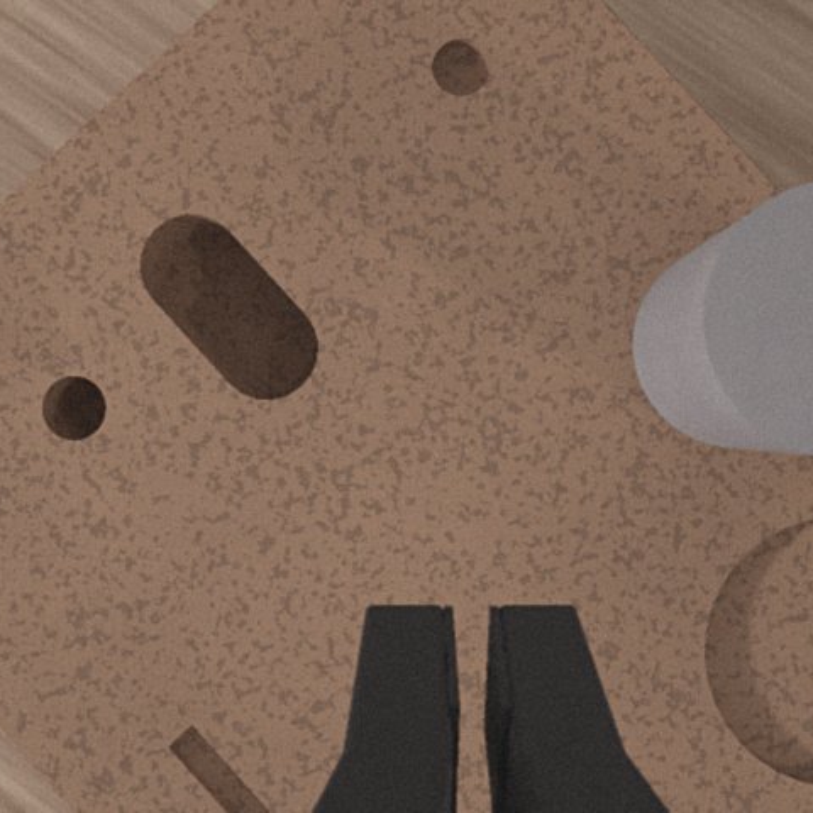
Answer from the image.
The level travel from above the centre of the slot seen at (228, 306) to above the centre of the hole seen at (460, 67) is 66 mm.
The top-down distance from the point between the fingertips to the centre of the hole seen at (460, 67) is 102 mm.
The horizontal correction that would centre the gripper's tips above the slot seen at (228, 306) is 71 mm.
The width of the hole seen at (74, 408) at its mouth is 13 mm.
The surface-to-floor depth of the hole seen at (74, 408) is 20 mm.
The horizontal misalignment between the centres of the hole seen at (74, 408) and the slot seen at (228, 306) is 37 mm.
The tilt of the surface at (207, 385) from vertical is 90 deg.
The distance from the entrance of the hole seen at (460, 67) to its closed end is 5 mm.
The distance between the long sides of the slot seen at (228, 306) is 21 mm.
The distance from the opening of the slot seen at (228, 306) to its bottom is 25 mm.
